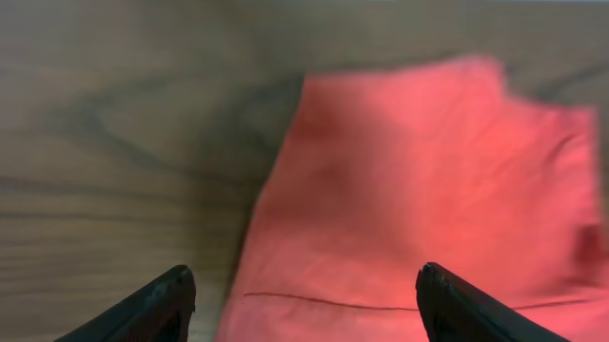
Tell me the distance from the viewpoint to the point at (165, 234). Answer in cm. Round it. 16 centimetres, roughly.
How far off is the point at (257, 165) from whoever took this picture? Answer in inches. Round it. Roughly 7 inches from the viewpoint.
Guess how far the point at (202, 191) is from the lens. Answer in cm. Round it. The camera is 17 centimetres from the point at (202, 191).
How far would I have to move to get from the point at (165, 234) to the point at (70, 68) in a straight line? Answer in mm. Around 111 millimetres, point to point.
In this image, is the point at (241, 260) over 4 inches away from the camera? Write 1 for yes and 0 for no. 1
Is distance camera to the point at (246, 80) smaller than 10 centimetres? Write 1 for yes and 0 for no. 0
